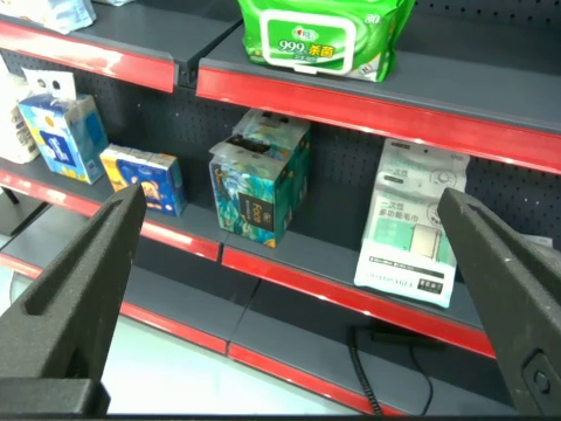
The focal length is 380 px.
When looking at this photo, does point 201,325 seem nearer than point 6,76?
No

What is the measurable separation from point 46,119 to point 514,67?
0.82 meters

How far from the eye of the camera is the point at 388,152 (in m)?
0.75

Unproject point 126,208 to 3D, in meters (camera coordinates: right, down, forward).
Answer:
(-0.046, -0.001, 0.113)

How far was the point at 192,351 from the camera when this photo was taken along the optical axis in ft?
3.37

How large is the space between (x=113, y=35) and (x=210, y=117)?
1.133 ft

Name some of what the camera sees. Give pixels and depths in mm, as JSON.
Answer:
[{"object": "teal box", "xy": [261, 176], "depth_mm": 646}, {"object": "green wipes pack", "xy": [325, 34], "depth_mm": 436}, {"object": "white-green box", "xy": [414, 222], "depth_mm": 712}]

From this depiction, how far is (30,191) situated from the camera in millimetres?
856

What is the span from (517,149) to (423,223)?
29.8cm

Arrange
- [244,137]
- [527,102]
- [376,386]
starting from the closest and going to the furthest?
[527,102] → [244,137] → [376,386]

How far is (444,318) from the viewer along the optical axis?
67.9 cm

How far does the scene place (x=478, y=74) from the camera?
49.7cm

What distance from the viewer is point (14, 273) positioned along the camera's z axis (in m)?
1.16

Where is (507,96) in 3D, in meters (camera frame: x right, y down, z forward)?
(0.264, -0.133, 0.457)

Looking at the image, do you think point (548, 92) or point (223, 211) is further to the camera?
point (223, 211)

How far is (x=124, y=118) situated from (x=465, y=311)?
0.85m

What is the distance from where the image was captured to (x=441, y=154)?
0.73m

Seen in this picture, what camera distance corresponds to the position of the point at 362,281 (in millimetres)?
692
